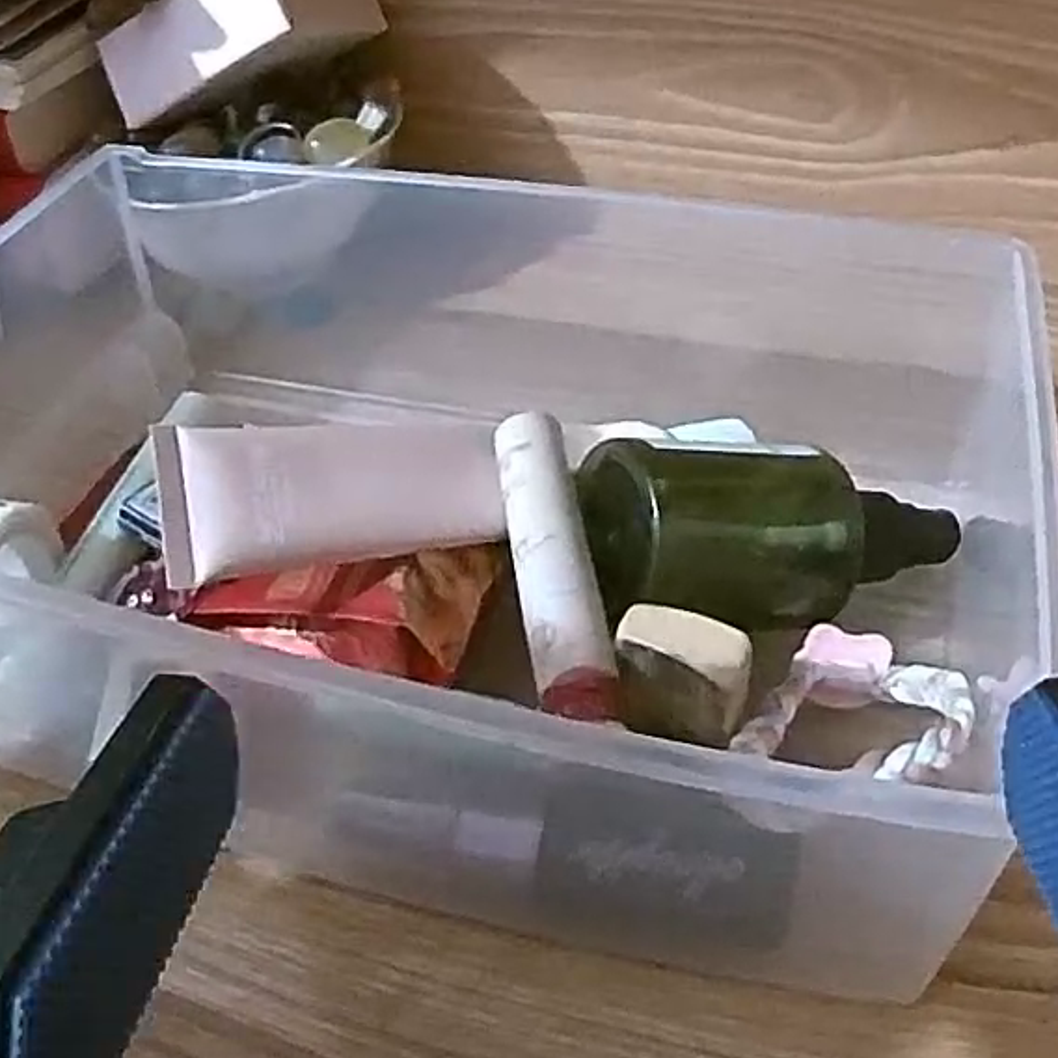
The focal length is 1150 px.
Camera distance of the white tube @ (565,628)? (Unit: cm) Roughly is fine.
It's about 21 centimeters away.
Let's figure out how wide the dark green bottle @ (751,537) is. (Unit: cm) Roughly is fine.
4 centimeters wide.
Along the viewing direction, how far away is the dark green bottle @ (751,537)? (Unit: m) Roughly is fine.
The dark green bottle @ (751,537) sits about 0.23 meters away.
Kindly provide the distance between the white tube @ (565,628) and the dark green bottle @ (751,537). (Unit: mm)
It comes to 43 millimeters.
